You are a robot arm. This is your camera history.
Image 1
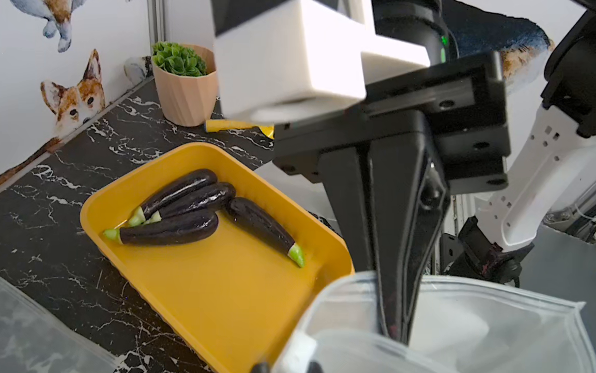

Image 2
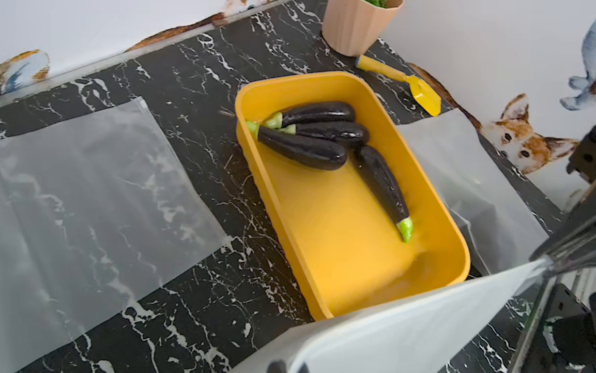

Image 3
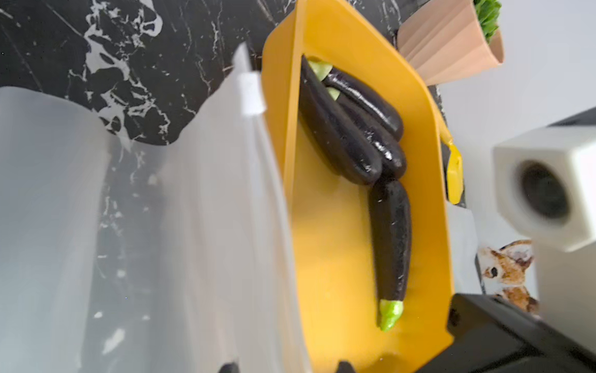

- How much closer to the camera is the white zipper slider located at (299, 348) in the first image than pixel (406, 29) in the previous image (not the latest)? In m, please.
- 0.681 m
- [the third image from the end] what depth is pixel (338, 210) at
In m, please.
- 0.142 m
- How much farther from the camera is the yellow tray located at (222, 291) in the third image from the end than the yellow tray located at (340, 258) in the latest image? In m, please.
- 0.137 m
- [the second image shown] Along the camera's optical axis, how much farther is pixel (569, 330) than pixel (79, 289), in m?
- 0.142 m
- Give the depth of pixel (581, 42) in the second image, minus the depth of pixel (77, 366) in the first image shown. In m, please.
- 0.203 m
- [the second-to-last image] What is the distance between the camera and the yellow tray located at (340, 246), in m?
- 0.503 m
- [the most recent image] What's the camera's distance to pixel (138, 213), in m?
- 0.223 m
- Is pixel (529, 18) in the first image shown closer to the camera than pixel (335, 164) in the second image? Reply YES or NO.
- NO
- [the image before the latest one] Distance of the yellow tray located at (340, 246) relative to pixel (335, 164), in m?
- 0.115 m
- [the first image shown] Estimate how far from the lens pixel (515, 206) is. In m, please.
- 0.433 m
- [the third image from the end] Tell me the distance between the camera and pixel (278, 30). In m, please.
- 0.075 m
